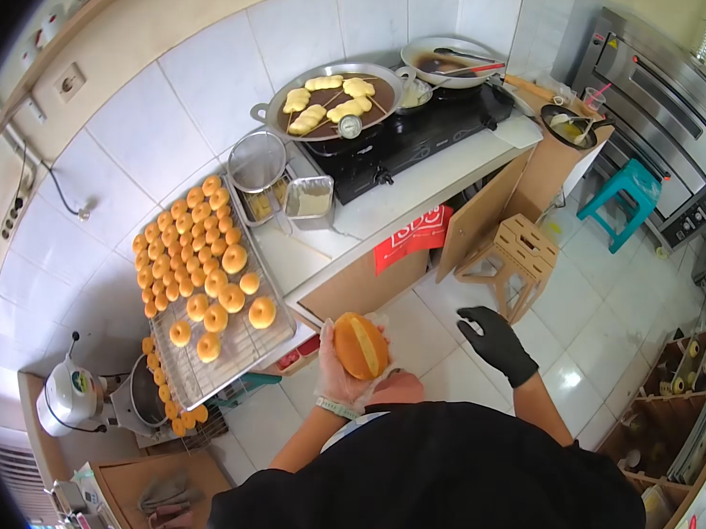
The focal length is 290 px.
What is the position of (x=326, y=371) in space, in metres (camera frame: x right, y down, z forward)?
(-0.046, 0.170, 0.448)

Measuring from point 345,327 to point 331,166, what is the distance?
434 millimetres

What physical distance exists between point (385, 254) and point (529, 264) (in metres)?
0.571

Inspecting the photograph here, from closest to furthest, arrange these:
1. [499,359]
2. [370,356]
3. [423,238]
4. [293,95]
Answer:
[499,359], [370,356], [293,95], [423,238]

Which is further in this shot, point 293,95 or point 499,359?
point 293,95

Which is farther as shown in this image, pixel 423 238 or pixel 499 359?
pixel 423 238

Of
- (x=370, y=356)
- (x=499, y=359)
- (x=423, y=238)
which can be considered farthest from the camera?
(x=423, y=238)

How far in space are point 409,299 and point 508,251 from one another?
0.491 metres

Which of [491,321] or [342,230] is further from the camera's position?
[342,230]

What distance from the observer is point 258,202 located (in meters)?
0.807

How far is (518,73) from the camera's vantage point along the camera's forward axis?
0.772m

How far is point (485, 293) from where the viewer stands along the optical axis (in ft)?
4.385

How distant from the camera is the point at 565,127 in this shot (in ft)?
2.435

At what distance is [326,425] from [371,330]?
0.588 feet

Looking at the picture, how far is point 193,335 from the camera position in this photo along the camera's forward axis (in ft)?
2.190

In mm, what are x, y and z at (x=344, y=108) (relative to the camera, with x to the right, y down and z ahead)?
(-33, -379, 645)

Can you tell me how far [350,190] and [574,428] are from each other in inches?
60.60

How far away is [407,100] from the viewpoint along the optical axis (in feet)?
2.482

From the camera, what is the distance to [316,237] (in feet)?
2.411

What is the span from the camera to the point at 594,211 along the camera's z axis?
4.333 feet

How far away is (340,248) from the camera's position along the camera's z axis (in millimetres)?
722

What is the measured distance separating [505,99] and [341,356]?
2.965 feet

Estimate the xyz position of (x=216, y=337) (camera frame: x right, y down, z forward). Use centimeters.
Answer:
(-32.3, 16.3, 61.3)
